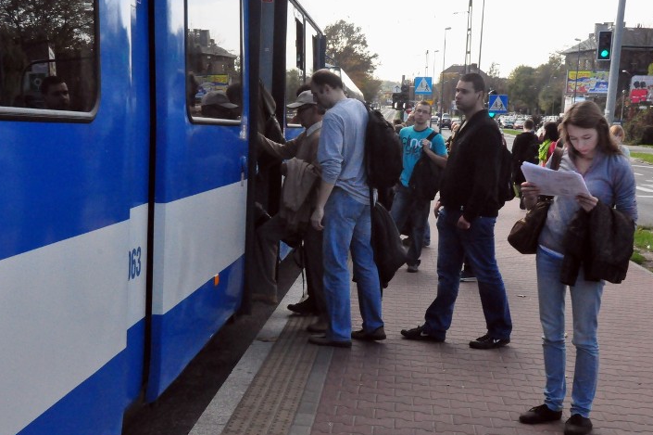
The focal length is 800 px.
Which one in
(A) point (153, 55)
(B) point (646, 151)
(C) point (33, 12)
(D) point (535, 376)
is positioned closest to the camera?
(C) point (33, 12)

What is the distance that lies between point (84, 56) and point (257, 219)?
353cm

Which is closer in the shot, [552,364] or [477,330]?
[552,364]

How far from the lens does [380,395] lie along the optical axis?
5.18m

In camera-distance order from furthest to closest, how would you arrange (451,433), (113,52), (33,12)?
(451,433)
(113,52)
(33,12)

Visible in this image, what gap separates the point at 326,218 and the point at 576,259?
6.81ft

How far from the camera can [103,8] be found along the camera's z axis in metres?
3.15

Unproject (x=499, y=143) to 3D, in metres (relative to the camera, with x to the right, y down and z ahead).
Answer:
(1.24, -0.53, 5.79)

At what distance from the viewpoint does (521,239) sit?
4730mm

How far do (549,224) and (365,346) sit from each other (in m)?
2.16

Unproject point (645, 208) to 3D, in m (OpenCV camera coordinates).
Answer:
(8.02, -0.23, 20.47)

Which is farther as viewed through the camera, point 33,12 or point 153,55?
point 153,55

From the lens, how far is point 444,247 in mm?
6263

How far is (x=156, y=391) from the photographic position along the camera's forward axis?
160 inches

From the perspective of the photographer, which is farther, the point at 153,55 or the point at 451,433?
the point at 451,433

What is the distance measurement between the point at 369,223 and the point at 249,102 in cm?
128

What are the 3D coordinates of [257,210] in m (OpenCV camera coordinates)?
(-0.56, -0.06, 6.51)

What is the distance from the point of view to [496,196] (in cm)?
587

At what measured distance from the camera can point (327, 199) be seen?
587 centimetres

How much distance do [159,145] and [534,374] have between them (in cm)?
328

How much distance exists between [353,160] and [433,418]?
1979 millimetres

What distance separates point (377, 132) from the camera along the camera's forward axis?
233 inches

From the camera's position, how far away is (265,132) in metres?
6.67
